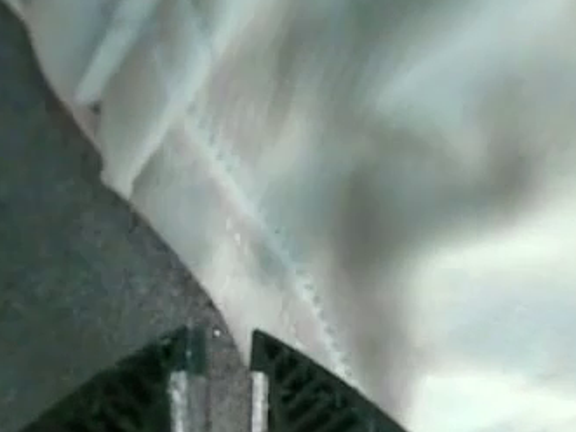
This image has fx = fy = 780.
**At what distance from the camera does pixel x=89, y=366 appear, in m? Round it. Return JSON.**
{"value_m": 0.16}

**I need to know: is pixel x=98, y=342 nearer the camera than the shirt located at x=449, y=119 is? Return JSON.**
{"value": false}

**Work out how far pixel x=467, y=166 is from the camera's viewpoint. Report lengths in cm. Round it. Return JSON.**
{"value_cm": 12}

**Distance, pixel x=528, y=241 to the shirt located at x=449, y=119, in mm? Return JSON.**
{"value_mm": 25}

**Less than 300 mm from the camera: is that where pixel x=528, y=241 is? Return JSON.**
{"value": true}

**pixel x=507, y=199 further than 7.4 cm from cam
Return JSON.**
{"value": true}

